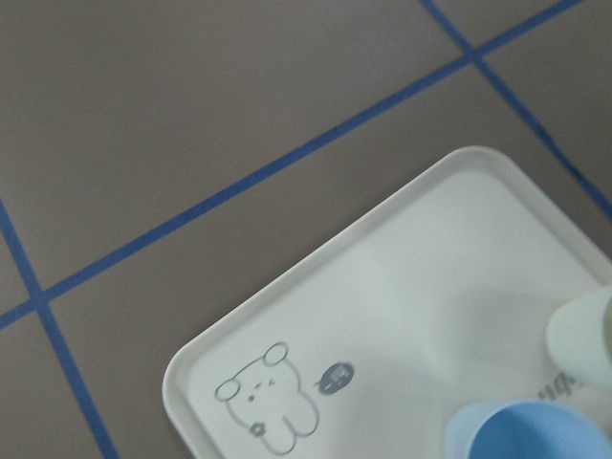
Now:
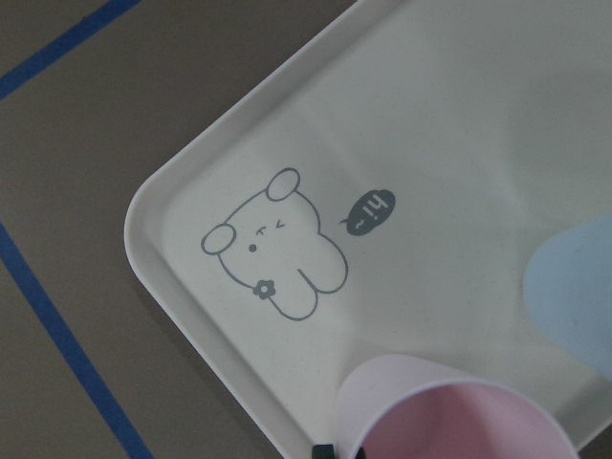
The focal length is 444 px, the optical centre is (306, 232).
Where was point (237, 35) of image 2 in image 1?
[254, 247]
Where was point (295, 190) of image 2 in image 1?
[284, 359]
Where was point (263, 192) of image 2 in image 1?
[261, 358]
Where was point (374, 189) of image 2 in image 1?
[339, 362]
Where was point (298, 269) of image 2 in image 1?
[283, 416]
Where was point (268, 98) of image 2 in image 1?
[270, 293]
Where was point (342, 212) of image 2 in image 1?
[316, 377]
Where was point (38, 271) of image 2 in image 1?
[99, 404]
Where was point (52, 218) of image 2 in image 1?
[114, 365]
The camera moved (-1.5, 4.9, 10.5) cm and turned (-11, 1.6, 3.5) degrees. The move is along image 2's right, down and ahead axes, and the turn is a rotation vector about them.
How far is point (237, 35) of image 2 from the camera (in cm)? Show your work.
Same point in image 1: (254, 247)
Lens distortion: small
Without the rotation = (254, 247) rotated by (11, -1.6, -3.5) degrees = (239, 165)
Shift in y = 165 - 35 = 130 px
Pixels from centre = 165 - 232 = -67 px
Depth = (focal length * move down - pixels from centre * move ahead) / shift = (444 * 4.9 - (-67) * 10.5) / 130 = (2175.6 - (-703.5)) / 130 = 2879.1 / 130 = 22.1 cm
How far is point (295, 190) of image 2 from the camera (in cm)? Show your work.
Same point in image 1: (284, 359)
Lens distortion: small
Without the rotation = (284, 359) rotated by (11, -1.6, -3.5) degrees = (278, 272)
Shift in y = 272 - 190 = 82 px
Pixels from centre = 272 - 232 = 40 px
Depth = (focal length * move down - pixels from centre * move ahead) / shift = (444 * 4.9 - 40 * 10.5) / 82 = (2175.6 - 420) / 82 = 1755.6 / 82 = 21.4 cm
